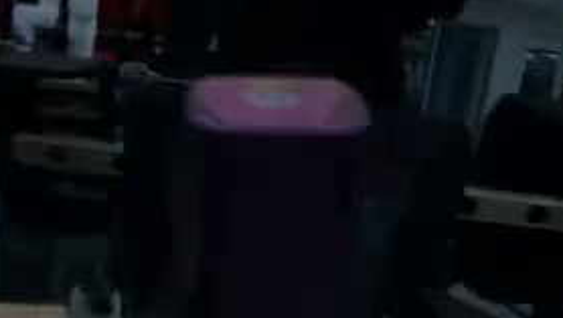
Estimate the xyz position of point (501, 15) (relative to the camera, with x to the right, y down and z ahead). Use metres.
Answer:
(1.504, -0.979, 4.678)

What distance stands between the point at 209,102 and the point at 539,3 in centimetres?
504.5

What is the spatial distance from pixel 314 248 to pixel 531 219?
0.350 ft

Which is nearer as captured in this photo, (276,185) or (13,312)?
(276,185)

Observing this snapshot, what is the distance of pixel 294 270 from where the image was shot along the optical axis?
10.7 centimetres

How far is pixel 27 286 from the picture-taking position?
8.816ft

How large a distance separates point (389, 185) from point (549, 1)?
500.5 cm

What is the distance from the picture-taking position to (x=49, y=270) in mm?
2775

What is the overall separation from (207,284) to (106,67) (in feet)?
0.36

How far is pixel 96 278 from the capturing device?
69.1 centimetres

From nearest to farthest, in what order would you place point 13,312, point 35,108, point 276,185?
point 276,185, point 35,108, point 13,312

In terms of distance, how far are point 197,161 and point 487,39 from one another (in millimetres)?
4789

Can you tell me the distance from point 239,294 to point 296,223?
0.02 metres

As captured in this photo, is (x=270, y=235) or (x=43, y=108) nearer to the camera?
(x=270, y=235)

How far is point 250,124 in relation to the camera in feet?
0.32

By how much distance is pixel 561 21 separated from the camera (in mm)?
4709

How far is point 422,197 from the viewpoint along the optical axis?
17.5cm

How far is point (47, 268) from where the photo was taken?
2.78 m

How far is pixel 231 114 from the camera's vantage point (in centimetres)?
9.8

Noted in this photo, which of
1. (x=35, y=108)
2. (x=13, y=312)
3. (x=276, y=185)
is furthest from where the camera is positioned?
(x=13, y=312)

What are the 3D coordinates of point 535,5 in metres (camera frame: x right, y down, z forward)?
(1.743, -1.050, 4.699)

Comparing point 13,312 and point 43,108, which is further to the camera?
point 13,312

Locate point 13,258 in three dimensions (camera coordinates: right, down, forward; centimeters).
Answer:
(-117.6, 43.5, 278.5)
